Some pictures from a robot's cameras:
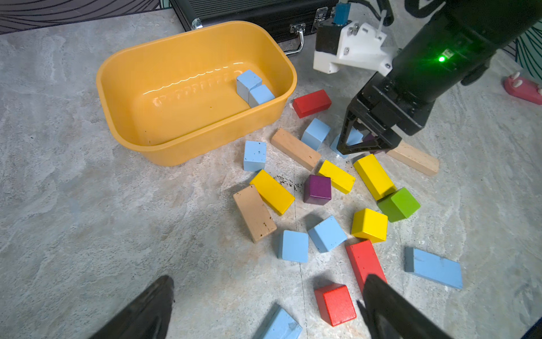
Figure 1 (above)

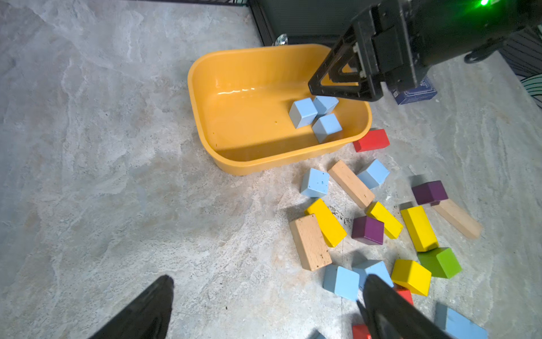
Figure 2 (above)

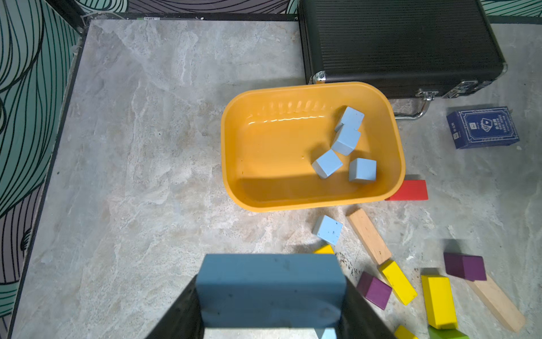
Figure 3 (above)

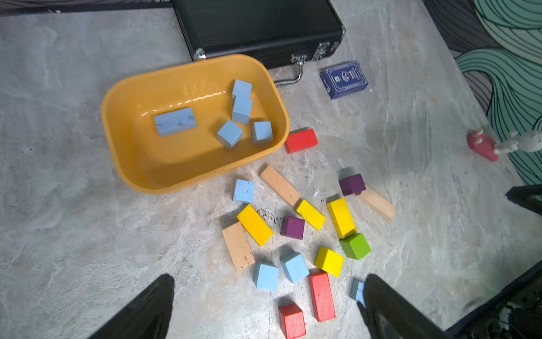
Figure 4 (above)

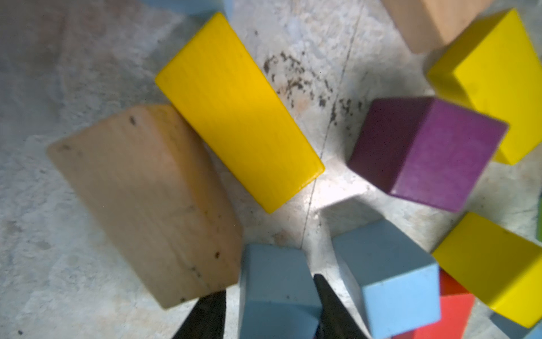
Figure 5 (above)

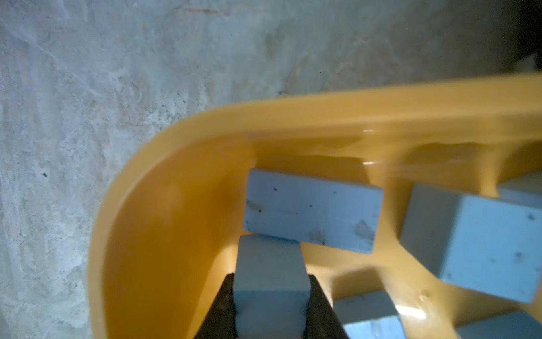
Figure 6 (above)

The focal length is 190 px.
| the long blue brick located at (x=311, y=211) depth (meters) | 0.088 |
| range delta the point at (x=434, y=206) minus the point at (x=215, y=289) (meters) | -0.031 |
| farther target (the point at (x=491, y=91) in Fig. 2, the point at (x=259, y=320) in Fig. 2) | point at (x=491, y=91) in Fig. 2 |
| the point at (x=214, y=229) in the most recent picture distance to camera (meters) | 0.104 |
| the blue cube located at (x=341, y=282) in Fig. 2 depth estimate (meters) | 0.230 |
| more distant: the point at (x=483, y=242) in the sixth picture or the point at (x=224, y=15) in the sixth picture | point at (x=224, y=15) in the sixth picture |
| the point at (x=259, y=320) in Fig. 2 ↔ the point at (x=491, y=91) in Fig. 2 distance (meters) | 0.694 |
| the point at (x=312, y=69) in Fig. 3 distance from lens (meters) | 0.298 |
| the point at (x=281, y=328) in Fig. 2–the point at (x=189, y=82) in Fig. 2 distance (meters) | 0.301 |
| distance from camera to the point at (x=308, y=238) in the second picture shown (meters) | 0.240 |
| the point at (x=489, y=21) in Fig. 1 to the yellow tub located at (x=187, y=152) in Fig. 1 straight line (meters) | 0.285 |
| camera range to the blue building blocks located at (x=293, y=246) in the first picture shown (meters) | 0.217 |
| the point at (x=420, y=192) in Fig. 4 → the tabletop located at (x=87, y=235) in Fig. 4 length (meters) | 0.590 |
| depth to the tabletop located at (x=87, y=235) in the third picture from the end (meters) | 0.263 |
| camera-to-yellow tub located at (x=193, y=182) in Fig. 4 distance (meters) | 0.249 |
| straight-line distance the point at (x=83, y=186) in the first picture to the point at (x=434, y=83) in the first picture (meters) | 0.404 |
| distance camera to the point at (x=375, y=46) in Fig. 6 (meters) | 0.093 |
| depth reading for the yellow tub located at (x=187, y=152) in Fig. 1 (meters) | 0.242 |
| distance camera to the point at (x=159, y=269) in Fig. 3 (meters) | 0.283 |
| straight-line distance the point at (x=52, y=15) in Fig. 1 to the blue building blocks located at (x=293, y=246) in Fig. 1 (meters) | 0.596 |
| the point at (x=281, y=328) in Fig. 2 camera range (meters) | 0.227 |
